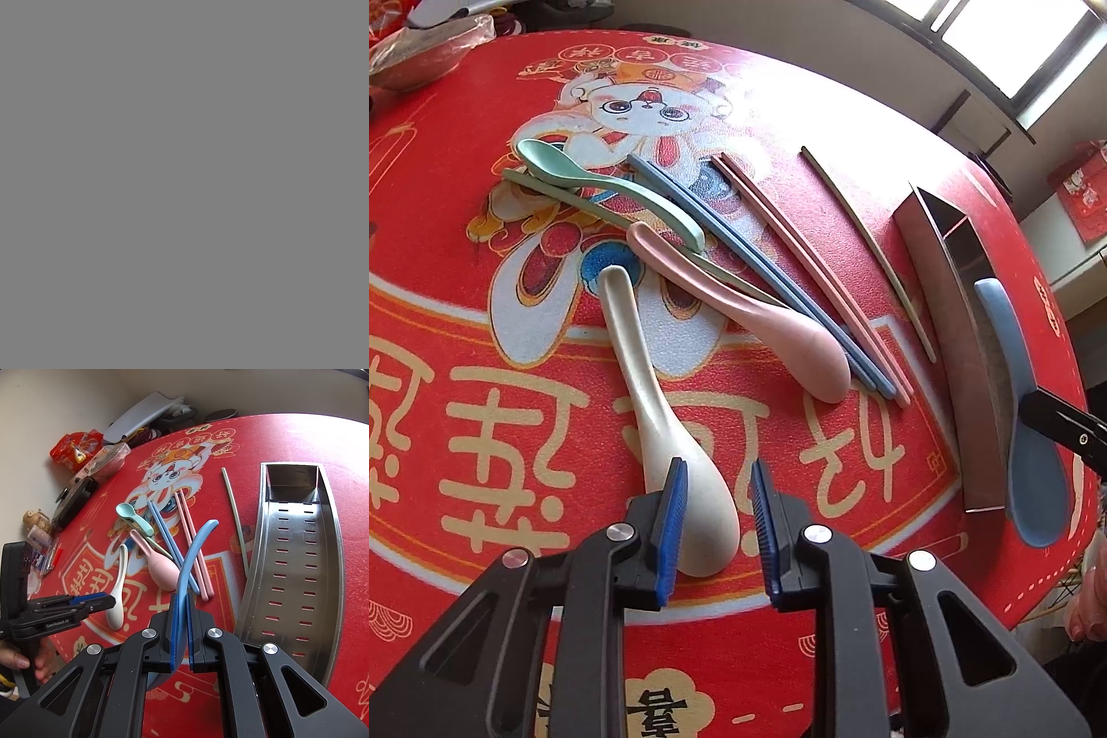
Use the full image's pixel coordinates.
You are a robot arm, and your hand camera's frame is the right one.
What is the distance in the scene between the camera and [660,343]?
16.7 centimetres

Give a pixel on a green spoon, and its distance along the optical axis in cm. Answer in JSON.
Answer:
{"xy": [606, 182], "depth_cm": 17.0}

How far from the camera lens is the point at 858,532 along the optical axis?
164 mm

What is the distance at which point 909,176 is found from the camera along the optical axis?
1.149 ft

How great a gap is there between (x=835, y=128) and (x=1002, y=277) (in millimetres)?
281

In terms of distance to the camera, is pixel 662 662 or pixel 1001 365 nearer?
pixel 662 662

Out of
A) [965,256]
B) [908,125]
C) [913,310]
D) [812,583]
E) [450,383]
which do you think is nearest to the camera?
[812,583]

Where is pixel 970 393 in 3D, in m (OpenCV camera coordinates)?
(0.162, 0.016, 0.204)

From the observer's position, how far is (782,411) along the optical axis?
176mm

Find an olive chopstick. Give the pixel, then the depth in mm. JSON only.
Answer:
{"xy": [874, 244], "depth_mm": 249}

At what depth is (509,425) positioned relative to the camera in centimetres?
12.9

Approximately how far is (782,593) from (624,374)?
11.6 cm

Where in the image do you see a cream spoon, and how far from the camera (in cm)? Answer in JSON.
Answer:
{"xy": [658, 409], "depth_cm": 14.6}

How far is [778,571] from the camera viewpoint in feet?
0.231

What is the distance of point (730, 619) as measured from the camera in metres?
0.129

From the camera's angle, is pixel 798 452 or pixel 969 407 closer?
pixel 798 452

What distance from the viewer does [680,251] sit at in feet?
0.610

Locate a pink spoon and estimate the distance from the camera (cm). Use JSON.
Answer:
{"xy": [760, 318], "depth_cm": 17.5}

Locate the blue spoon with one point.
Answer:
[1027, 443]

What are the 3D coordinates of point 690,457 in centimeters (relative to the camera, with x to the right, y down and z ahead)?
(-1.9, 3.6, 13.9)

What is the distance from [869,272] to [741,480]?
0.176m
